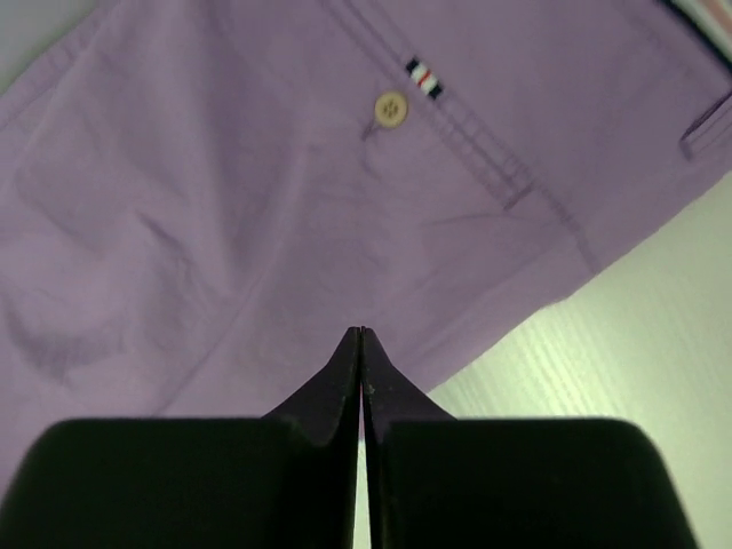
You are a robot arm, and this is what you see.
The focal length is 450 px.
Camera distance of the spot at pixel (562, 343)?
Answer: ~22.2 centimetres
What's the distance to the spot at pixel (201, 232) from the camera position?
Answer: ~24.0 centimetres
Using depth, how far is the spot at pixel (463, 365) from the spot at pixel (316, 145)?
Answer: ~13.3 centimetres
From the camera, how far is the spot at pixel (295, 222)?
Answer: ~22.5 centimetres
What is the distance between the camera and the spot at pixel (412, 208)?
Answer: ~21.4 centimetres
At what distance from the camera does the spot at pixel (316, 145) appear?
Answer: ~21.5 centimetres
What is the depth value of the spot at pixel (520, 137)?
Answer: ~18.8 centimetres
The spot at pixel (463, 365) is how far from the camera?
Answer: ~23.0 centimetres
